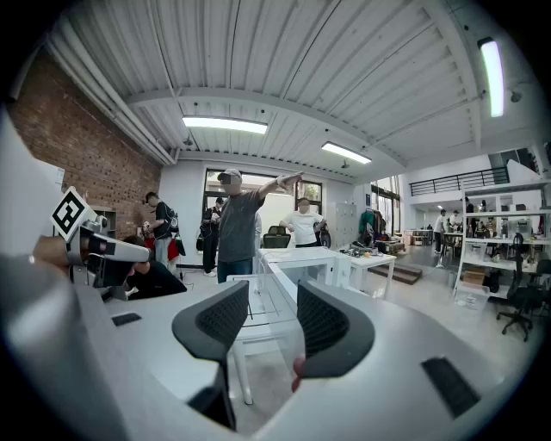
The distance between the camera and the surface at [167, 248] comes out to 5.9 ft.
The camera's distance to the surface at [369, 192] is greater than its distance to the surface at [366, 167] by 3.5 ft.
The range from the camera to the surface at [164, 158] is 7.2 ft.
